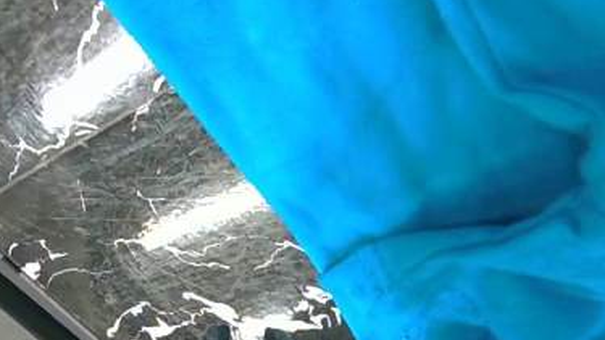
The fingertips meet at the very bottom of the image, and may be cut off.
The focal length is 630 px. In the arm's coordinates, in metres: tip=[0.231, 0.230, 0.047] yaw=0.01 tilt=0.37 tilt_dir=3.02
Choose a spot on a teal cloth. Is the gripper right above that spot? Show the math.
Teal cloth: pixel (479, 73)
Going straight down, the gripper lands at: (288, 246)
Error right in the picture ≈ 0.036 m
Error up in the picture ≈ 0.064 m
Picture right, in the arm's axes = (cos(yaw), sin(yaw)) = (cos(0.01), sin(0.01)) = (1.000, 0.010)
Picture up, in the arm's axes = (-sin(yaw), cos(yaw)) = (-0.010, 1.000)
Move = error right * picture right + error up * picture up = 0.036 * (1.000, 0.010) + 0.064 * (-0.010, 1.000) = (0.035, 0.064) m
New position = tip + move = (0.231, 0.230) + (0.035, 0.064) = (0.266, 0.294) m
Length of the move = sqrt(0.035^2 + 0.064^2) = 0.073 m
Lined up (within 0.02 m)? 0.073 >= 0.02, so no
